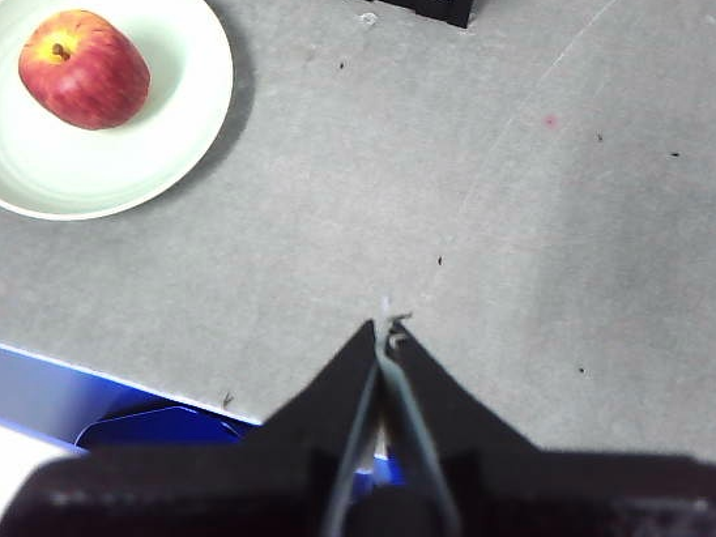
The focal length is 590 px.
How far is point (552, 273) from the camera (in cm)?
39.5
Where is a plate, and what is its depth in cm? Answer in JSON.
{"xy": [153, 139], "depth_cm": 42.0}
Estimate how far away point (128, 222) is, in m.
0.40
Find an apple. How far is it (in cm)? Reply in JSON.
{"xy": [84, 67], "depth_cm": 36.1}
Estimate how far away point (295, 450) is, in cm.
5.8
